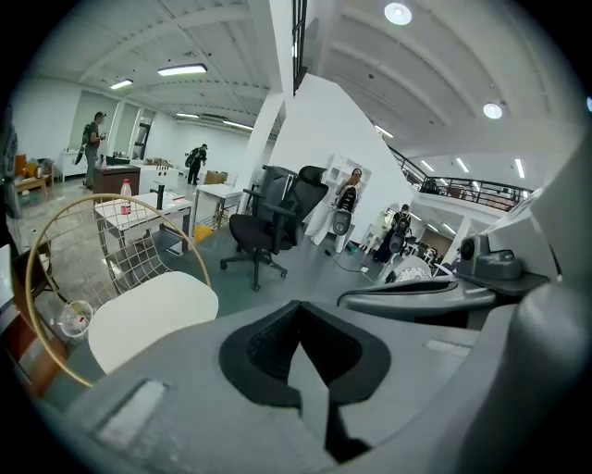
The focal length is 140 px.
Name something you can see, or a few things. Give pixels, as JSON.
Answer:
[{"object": "cushion", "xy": [153, 318]}]

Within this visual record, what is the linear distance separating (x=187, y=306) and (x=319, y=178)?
3.903 feet

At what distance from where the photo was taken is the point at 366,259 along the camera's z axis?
2854 millimetres

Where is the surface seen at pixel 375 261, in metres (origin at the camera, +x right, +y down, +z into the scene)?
(1.765, 0.625, 2.941)

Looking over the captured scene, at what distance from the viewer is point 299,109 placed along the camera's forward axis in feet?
8.204

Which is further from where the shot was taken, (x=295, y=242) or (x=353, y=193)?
(x=353, y=193)

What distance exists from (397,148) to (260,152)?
21.983 feet

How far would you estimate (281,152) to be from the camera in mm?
2794

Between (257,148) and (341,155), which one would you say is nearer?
(257,148)

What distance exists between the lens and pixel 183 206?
951 millimetres

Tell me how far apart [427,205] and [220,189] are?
21.333 feet

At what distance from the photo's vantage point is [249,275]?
4.015 feet

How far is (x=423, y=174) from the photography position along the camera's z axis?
14.169ft

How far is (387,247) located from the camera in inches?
115.31

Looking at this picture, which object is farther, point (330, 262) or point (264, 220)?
point (330, 262)

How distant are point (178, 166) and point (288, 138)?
4.785 metres

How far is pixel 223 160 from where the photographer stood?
447.3cm

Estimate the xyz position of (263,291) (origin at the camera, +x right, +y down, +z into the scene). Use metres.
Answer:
(-0.294, 0.482, 1.118)
